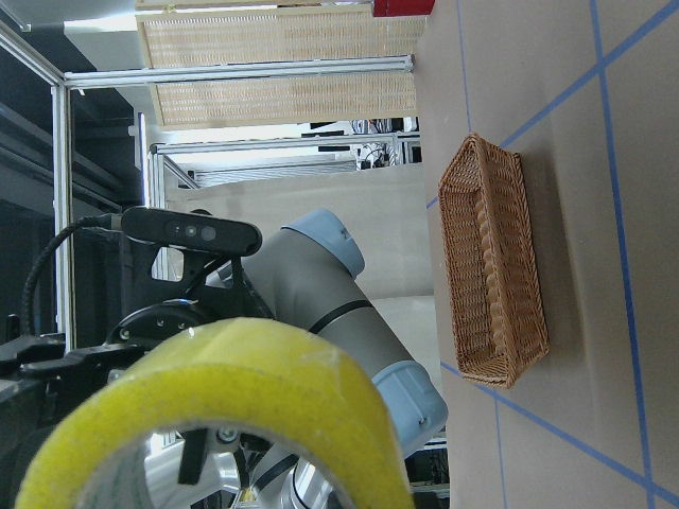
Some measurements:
How far is it from the point at (193, 75) over to the point at (584, 458)?
A) 1200 mm
B) 2021 mm

A

Estimate the distance from the camera to the point at (589, 282).
A) 518 mm
B) 138 mm
C) 267 mm

A

For this photo, is the point at (345, 311) or the point at (193, 75) closer to the camera?
A) the point at (193, 75)
B) the point at (345, 311)

B

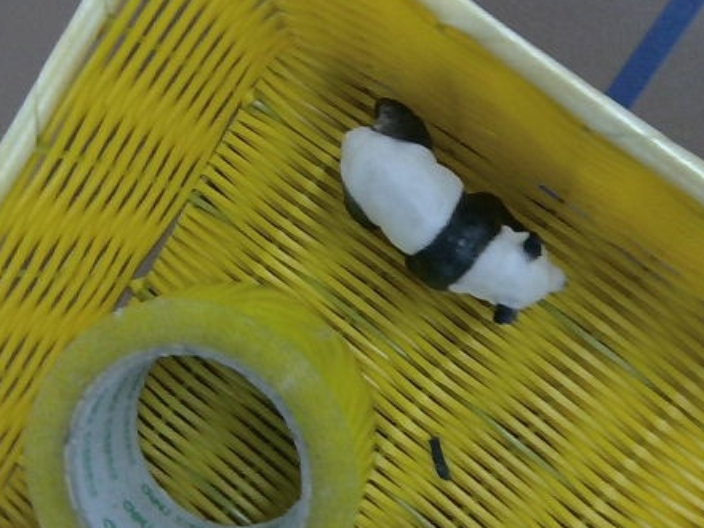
How far is it from the point at (591, 285) over to the point at (672, 311)?
A) 54 mm
B) 28 mm

B

Estimate the distance from the camera to the point at (484, 333).
A) 431 mm
B) 696 mm
C) 1126 mm
D) 266 mm

D

For this photo, is the point at (482, 508) or the point at (320, 448) closer to the camera?
A) the point at (482, 508)
B) the point at (320, 448)

B

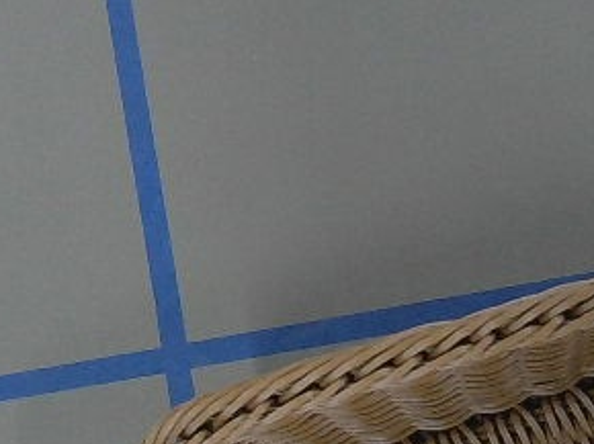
How far is it from the point at (173, 142) over to the point at (400, 152)?
A) 52 mm
B) 30 mm
C) 17 mm
D) 89 mm

D

Estimate the distance from the camera to the point at (183, 189).
A) 669 mm
B) 1195 mm
C) 375 mm

C

For this photo, is the point at (457, 400) or the point at (173, 142) closer to the camera?
A) the point at (457, 400)
B) the point at (173, 142)

A

